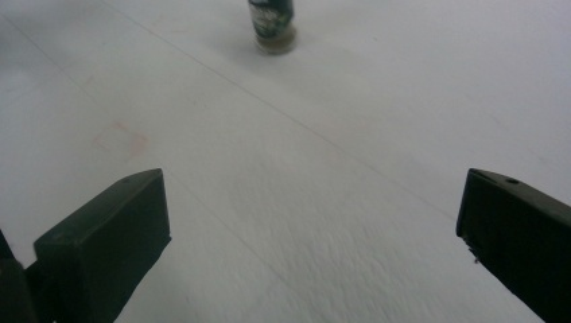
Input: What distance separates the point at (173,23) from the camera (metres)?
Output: 0.317 meters
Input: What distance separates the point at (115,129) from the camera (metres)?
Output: 0.246 meters
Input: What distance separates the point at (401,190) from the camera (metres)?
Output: 0.187 meters
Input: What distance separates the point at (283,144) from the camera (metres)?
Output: 0.217 meters
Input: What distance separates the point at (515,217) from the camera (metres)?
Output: 0.071 meters
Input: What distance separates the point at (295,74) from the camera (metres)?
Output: 0.253 meters
